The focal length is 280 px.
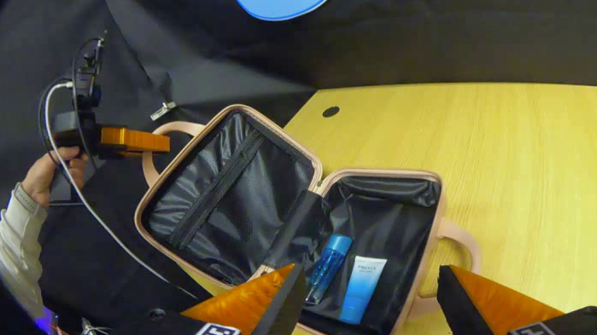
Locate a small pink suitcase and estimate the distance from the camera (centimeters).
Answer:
(429,239), 29.8 centimeters

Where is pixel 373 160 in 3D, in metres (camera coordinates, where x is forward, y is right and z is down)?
(0.592, 0.167, -0.017)

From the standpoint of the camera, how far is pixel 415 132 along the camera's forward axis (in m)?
0.58

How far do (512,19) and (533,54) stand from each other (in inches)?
4.63

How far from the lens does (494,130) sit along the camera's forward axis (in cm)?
45.5

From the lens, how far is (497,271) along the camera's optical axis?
28.6cm

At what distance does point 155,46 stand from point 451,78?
3.068ft

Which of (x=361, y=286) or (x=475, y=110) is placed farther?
(x=475, y=110)

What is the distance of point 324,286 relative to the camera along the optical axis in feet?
1.25

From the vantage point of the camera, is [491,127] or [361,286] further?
[491,127]

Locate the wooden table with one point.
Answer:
(551, 181)

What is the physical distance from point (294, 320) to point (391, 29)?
0.67 m

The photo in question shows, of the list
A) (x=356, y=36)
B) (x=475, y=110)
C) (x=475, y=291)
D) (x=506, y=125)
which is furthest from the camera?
(x=356, y=36)

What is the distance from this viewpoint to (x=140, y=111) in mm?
794

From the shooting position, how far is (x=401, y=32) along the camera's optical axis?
544 mm

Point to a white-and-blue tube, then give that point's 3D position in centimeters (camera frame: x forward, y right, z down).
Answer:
(364, 287), at (34.3, 8.2, 19.3)

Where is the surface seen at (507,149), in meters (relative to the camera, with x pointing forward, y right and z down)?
(0.410, 0.394, -0.035)

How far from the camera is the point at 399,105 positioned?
0.69 meters

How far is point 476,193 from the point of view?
39.7cm

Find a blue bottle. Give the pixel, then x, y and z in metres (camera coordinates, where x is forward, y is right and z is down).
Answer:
(329, 265), at (0.396, 0.040, 0.172)

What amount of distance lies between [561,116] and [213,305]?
667mm
